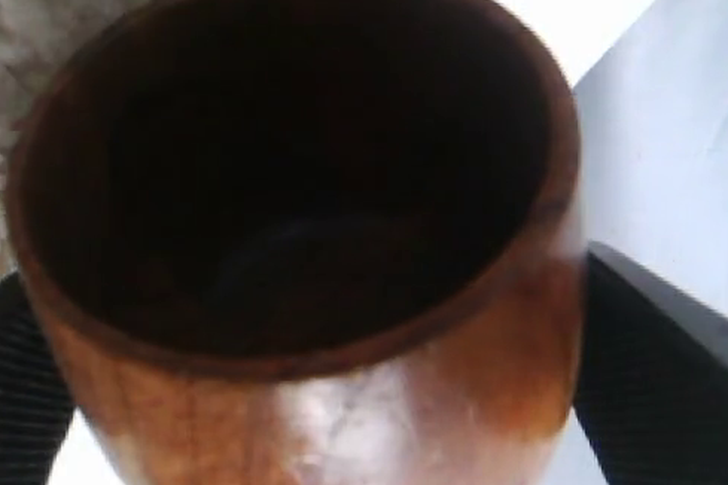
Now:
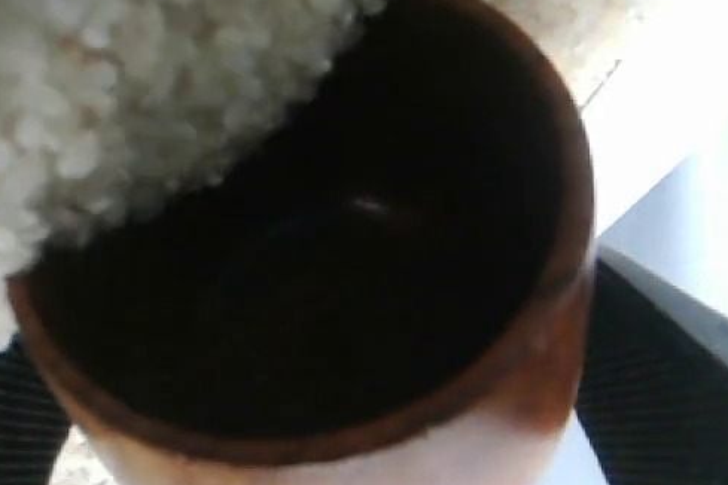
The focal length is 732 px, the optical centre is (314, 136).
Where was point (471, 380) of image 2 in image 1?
on the gripper
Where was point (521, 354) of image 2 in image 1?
on the gripper
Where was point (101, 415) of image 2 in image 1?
on the gripper
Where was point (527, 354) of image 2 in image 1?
on the gripper
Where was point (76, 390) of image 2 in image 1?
on the gripper
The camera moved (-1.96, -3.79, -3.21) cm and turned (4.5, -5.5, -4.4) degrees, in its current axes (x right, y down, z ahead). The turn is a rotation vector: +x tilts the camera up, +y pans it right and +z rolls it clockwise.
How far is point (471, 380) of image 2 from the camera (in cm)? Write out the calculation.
Same point in image 1: it moves with the camera, so can't triangulate
Estimated depth ≈ 7.1 cm
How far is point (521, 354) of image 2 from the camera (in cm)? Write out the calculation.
Same point in image 1: it moves with the camera, so can't triangulate
Estimated depth ≈ 7.2 cm
